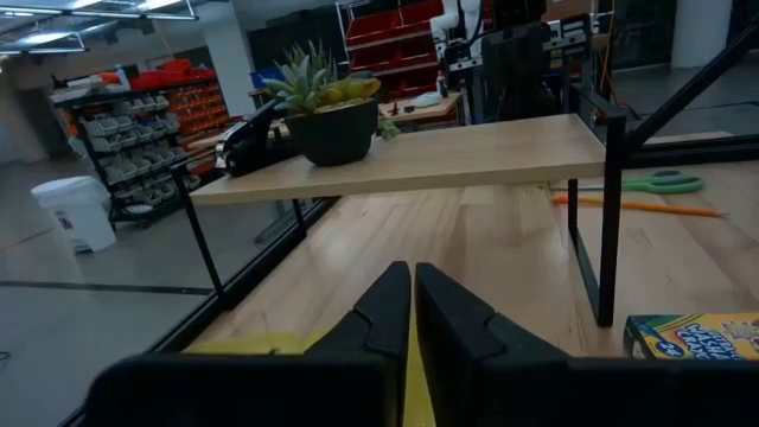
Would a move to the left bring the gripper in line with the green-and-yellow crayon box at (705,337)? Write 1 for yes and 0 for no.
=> 0
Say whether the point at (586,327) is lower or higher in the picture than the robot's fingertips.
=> lower
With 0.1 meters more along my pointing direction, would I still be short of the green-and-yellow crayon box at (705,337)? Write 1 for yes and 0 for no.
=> 1
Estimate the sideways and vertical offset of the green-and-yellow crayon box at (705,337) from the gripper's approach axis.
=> right by 0.222 meters, down by 0.120 meters
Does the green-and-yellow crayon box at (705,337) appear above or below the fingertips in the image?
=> below
